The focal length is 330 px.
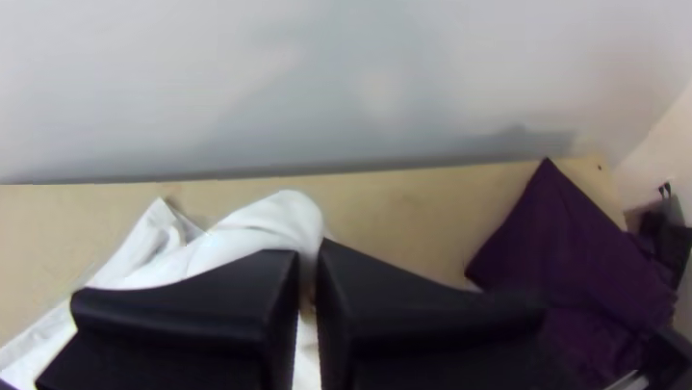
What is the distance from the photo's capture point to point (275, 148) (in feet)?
1.399

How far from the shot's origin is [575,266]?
0.925ft

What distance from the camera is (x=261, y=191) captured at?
15.39 inches

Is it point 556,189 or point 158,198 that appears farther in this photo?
point 158,198

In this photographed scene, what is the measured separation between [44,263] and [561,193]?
73.2 cm

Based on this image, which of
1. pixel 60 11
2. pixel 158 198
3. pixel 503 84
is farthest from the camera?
pixel 158 198

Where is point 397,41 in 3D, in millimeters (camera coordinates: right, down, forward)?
(52, -145, 290)

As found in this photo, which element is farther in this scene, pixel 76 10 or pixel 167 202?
pixel 167 202

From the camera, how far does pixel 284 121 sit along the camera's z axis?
1.254ft

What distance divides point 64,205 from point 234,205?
0.327 metres

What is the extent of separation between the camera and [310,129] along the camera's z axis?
398mm

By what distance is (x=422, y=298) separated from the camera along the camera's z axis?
0.172ft

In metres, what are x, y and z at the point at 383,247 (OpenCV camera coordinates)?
(0.041, 0.057, 0.352)

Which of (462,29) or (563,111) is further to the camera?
(563,111)

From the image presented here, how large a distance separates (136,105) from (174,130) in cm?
6.3

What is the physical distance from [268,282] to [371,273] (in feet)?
0.068

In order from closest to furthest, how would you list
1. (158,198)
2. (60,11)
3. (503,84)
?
(60,11)
(503,84)
(158,198)

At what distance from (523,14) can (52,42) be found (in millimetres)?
494

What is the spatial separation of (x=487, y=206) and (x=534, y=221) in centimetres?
6.6

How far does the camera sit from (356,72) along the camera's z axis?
0.323m

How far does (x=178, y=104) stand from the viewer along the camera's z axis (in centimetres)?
33.6

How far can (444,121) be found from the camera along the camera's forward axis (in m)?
0.405

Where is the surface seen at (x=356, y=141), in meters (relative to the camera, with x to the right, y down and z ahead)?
(0.014, -0.070, 0.427)
